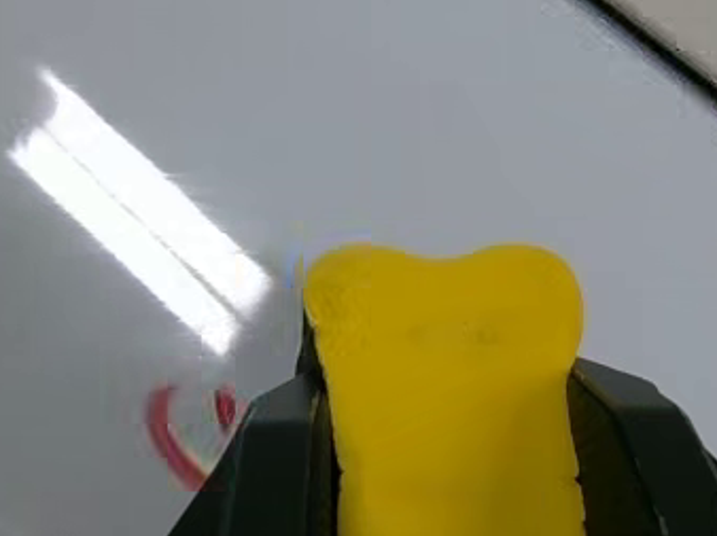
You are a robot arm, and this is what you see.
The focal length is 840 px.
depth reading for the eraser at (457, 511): 84 mm
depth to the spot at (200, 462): 130 mm
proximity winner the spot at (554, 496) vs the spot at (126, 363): the spot at (554, 496)
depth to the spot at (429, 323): 98 mm
